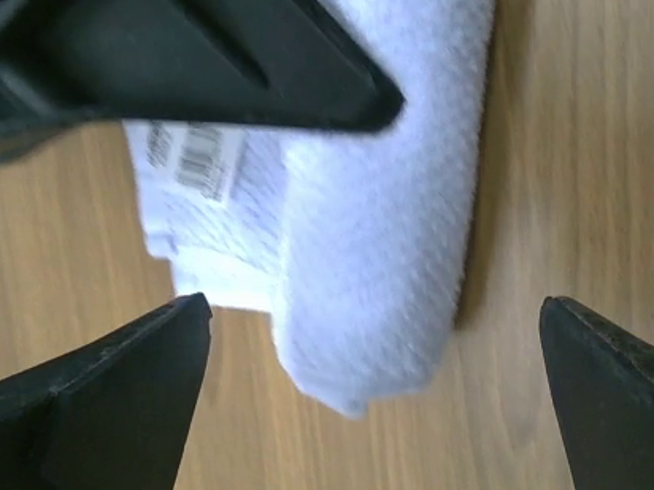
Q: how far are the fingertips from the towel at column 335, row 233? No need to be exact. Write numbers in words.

three centimetres

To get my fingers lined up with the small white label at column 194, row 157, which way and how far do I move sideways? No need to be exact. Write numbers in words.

left: seven centimetres

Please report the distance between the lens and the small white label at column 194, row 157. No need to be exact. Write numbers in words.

twenty-two centimetres

